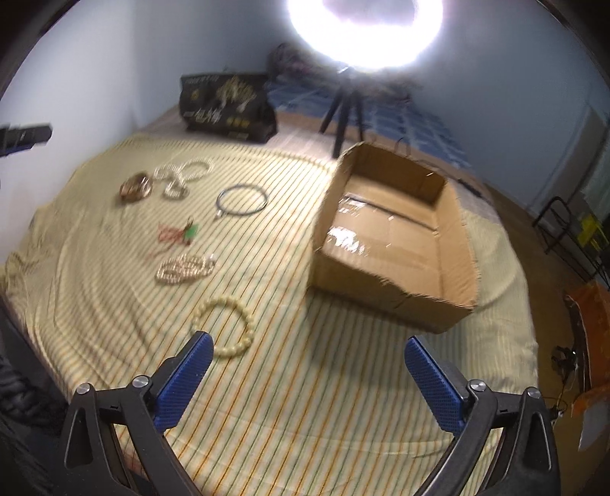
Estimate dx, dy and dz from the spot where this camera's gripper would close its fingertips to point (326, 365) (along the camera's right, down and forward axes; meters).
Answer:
(0.016, 0.051, 0.063)

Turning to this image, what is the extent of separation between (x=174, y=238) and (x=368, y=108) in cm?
94.5

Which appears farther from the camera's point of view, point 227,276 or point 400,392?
point 227,276

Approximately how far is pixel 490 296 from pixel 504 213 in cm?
152.6

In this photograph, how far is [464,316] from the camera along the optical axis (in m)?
0.180

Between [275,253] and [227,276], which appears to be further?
[275,253]

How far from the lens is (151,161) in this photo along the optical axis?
0.345 metres

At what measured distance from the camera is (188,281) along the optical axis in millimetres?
222

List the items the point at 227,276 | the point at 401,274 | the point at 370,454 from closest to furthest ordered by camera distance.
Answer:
1. the point at 370,454
2. the point at 227,276
3. the point at 401,274

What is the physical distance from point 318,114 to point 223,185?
1.570 ft

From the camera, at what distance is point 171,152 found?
1.200ft

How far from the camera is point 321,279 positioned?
0.679 ft

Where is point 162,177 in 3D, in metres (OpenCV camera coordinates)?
(-0.240, -0.146, 0.316)

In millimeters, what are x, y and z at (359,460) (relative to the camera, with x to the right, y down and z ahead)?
(44, 164, 143)

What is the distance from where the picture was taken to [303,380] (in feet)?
0.599

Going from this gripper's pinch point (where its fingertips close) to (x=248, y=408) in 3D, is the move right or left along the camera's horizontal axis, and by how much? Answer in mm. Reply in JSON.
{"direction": "left", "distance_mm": 50}

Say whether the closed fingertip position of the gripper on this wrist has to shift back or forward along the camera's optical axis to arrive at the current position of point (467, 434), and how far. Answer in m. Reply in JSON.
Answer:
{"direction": "back", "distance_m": 0.089}

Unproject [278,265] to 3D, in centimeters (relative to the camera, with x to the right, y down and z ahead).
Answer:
(-3.0, 0.0, 24.8)

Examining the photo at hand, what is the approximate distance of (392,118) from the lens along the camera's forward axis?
0.779m

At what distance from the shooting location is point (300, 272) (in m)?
0.247

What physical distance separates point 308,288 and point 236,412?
138mm

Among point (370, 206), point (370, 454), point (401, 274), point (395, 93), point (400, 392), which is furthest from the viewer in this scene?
point (395, 93)

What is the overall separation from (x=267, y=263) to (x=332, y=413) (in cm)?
16.1

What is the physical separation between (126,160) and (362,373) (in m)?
0.550

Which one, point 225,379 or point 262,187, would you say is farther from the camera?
point 262,187

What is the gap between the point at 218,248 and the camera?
252 millimetres

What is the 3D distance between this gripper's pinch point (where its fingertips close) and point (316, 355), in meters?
0.081
